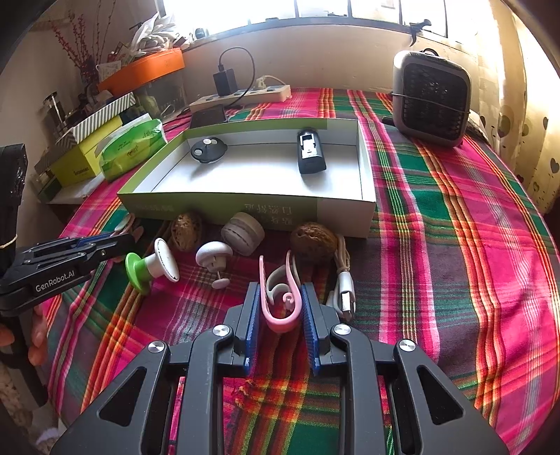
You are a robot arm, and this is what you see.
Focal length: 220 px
How far does the camera sit from point <361, 221>, in m? -> 0.137
How far does the camera sit from point <151, 252>, in m? -> 0.171
How far does the camera sit from point <391, 363>, in m? -> 0.061
How far does the camera sit from point <349, 195>, in m? -> 0.178
